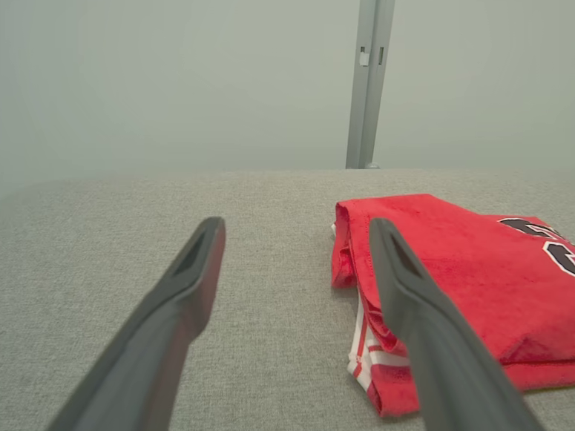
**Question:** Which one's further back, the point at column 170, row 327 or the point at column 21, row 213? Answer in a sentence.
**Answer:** Ranking the point at column 170, row 327 and the point at column 21, row 213 by depth, the farther comes out as the point at column 21, row 213.

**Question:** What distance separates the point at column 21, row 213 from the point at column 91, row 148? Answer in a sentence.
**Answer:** The real-world distance between the point at column 21, row 213 and the point at column 91, row 148 is approximately 16.6 in.

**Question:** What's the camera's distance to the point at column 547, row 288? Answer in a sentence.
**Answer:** Along the camera's viewing axis, the point at column 547, row 288 is 9.4 in out.

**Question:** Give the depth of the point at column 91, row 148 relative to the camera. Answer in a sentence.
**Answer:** The depth of the point at column 91, row 148 is 30.9 in.

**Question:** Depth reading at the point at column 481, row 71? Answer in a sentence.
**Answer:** Seen from the camera, the point at column 481, row 71 lies at a depth of 30.6 in.

